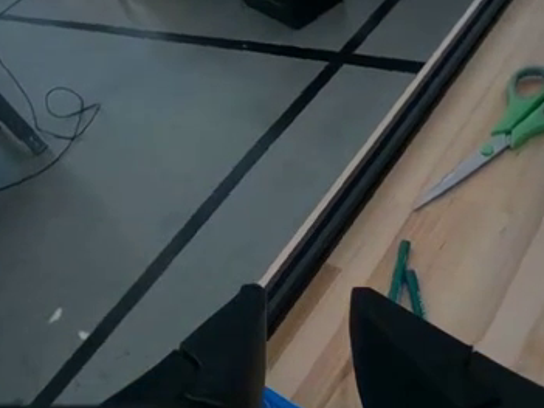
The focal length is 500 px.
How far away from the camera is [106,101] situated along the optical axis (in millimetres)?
2590

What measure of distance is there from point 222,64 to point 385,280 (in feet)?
7.207

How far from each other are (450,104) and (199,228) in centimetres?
135.2

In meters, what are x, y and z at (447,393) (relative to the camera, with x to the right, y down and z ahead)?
(0.022, 0.024, 0.062)

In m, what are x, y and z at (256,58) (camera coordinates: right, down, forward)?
(-0.072, -0.673, 2.360)

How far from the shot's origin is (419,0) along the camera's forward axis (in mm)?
2196

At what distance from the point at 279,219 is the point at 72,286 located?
0.793m

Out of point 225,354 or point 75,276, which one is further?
point 75,276

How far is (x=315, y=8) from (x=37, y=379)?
1.924 meters

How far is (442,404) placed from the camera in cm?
6.3

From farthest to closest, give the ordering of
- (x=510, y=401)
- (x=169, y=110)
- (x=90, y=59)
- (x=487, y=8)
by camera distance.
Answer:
(x=90, y=59), (x=169, y=110), (x=487, y=8), (x=510, y=401)

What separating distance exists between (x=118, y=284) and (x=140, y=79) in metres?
1.295

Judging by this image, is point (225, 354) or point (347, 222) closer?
point (225, 354)

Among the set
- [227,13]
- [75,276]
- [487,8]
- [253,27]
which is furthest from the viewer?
[227,13]

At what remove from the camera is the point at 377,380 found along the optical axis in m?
0.085

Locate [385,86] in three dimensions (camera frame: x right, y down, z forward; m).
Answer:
(0.423, -0.438, 1.897)

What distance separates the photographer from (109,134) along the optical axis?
7.811ft

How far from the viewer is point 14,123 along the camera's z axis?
7.992 ft

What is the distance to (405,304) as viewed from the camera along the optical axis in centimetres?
35.5

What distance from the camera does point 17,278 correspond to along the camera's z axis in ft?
6.277

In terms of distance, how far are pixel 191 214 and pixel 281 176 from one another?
0.353m

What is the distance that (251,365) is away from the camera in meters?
0.077

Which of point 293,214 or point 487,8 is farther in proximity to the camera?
point 293,214
